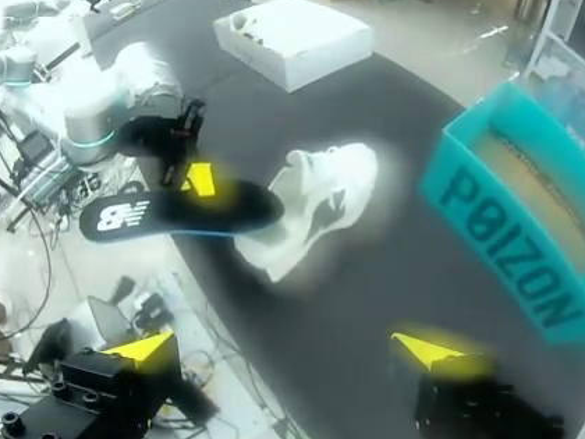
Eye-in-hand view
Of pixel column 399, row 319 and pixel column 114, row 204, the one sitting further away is pixel column 399, row 319.
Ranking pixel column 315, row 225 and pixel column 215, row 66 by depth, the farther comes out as pixel column 215, row 66.
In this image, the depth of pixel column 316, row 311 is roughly 42.7cm.
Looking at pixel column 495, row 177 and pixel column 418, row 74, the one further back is pixel column 418, row 74.
